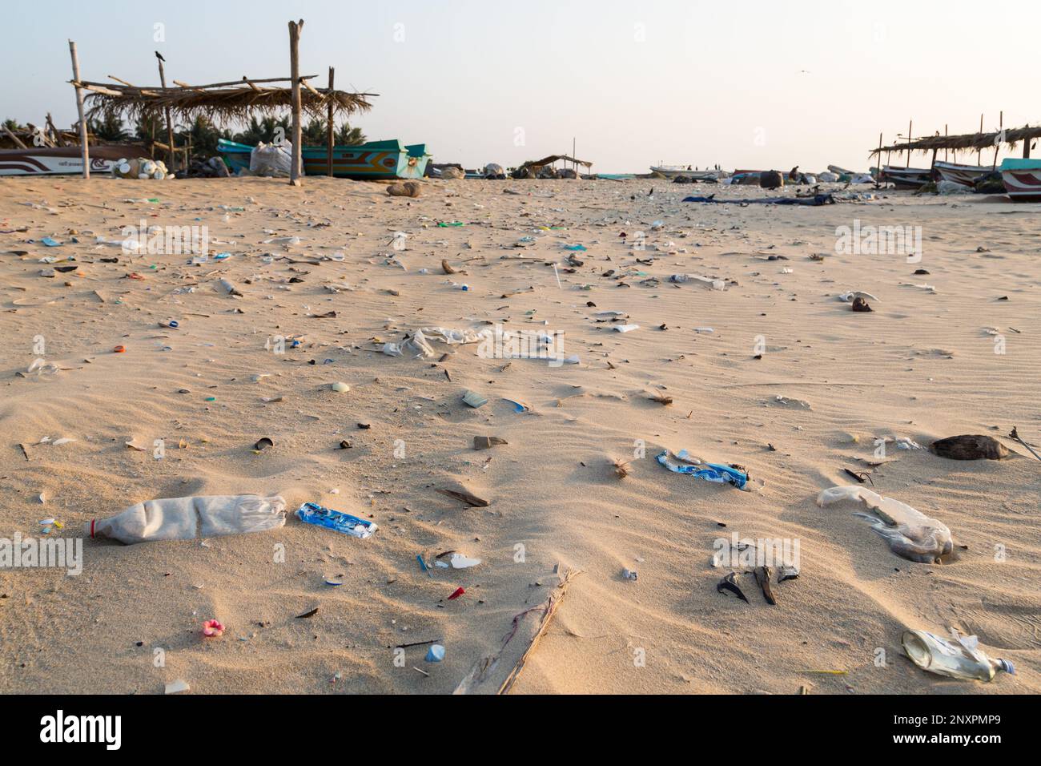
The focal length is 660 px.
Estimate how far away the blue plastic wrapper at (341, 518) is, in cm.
243.2
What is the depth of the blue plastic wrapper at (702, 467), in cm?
276.8
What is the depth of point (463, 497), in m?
2.607
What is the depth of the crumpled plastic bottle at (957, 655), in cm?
177.0
